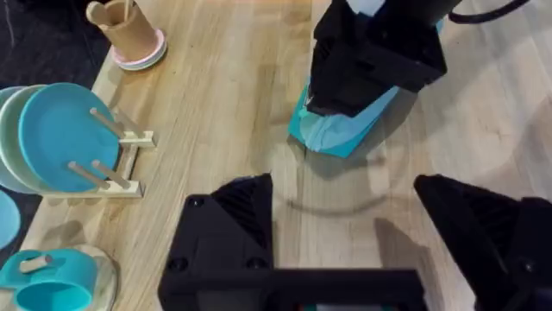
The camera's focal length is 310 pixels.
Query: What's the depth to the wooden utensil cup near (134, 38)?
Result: 42cm
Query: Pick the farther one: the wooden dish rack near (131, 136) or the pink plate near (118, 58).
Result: the pink plate
